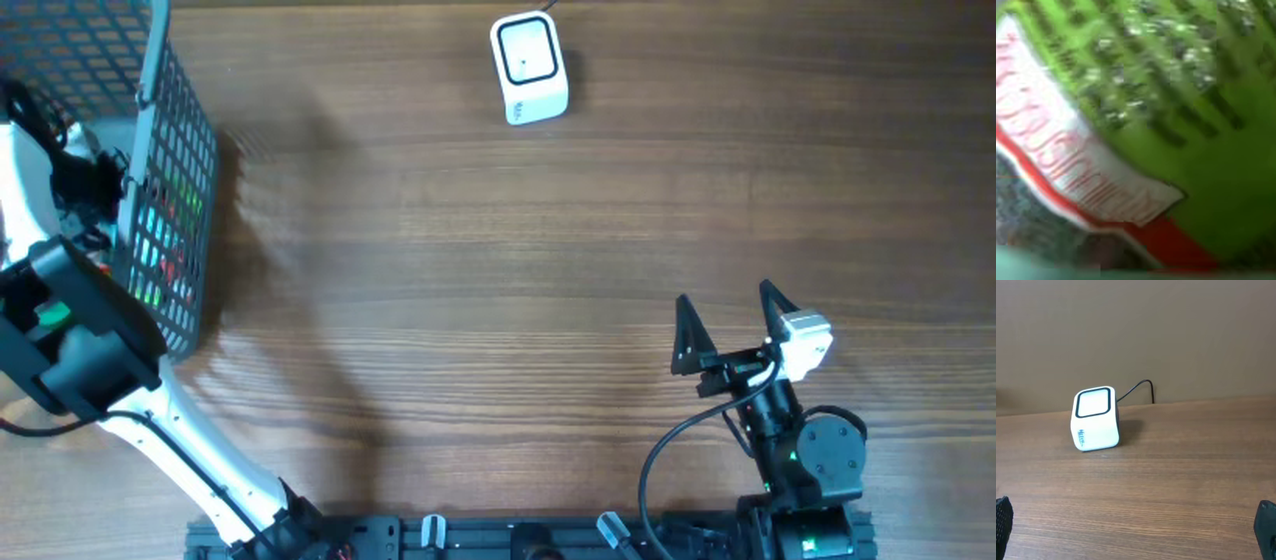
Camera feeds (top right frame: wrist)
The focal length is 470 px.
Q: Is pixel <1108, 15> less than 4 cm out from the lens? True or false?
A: False
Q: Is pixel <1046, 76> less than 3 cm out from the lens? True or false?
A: False
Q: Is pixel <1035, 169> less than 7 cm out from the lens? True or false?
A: False
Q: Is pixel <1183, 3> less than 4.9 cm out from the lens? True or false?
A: False
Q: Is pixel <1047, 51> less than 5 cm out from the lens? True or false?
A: False
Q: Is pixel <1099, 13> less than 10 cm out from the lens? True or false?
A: True
